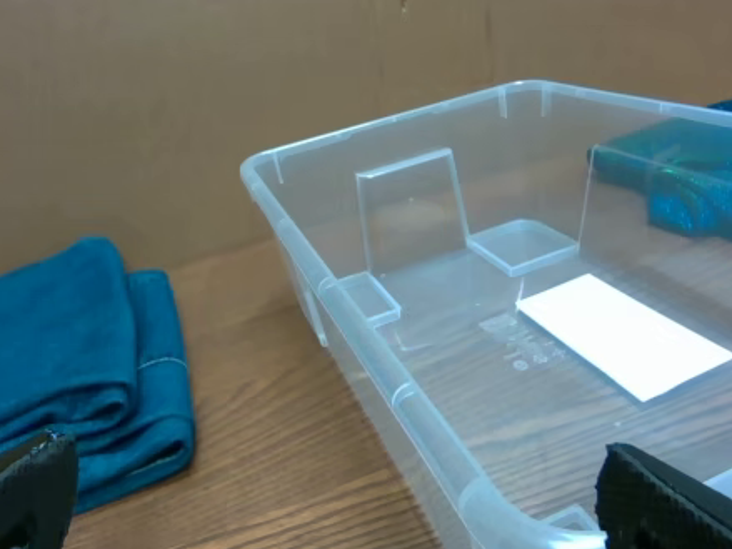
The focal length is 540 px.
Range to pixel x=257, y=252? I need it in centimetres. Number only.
58.6

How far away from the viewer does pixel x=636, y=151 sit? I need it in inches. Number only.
14.9

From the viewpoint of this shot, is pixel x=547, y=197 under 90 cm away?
Yes

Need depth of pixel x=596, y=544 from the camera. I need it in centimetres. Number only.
12.7

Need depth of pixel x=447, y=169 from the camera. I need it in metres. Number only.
0.488

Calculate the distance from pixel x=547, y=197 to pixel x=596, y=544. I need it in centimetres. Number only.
40.4

